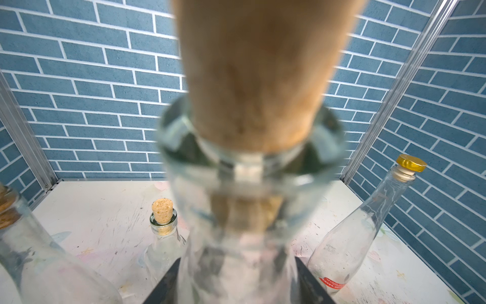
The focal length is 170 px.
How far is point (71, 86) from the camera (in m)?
0.463
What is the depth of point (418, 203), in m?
0.558
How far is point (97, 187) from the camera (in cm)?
54.7
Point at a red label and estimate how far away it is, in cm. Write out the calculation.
Pixel: (335, 285)
Opposite edges: (319, 278), (342, 287)
Span in the image = √((342 - 319)² + (287 - 278)²) = 25 px
Actual span ≈ 4.6 cm
Depth = focal length × actual span / span in the image = 170 × 4.6 / 25 = 31.3 cm
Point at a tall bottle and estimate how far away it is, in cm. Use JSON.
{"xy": [164, 250], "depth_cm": 21.4}
